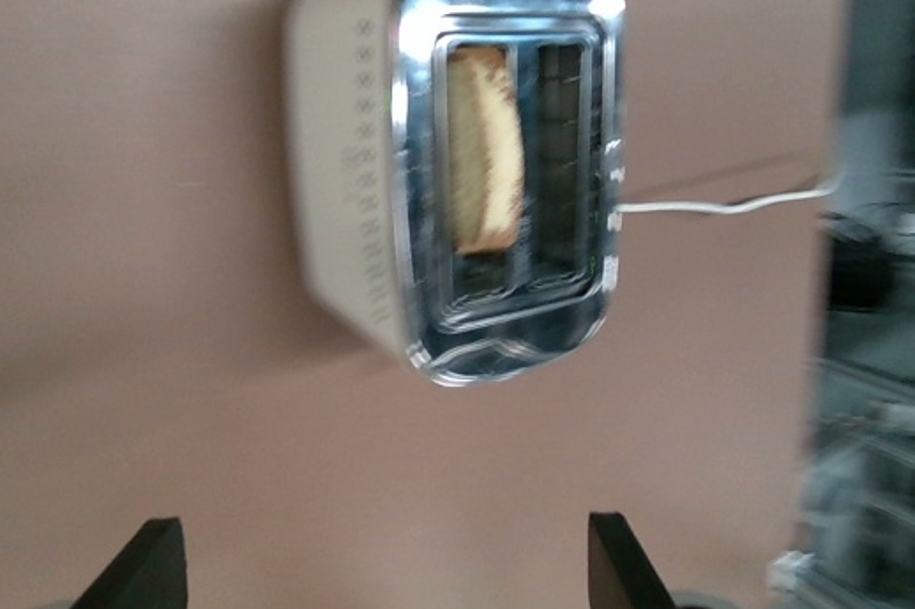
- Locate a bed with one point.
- I can't see the bed here.
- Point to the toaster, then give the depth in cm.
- 343,203, 42.2 centimetres
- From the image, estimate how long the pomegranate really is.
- I'd need a view that shows the pomegranate, and this one doesn't.
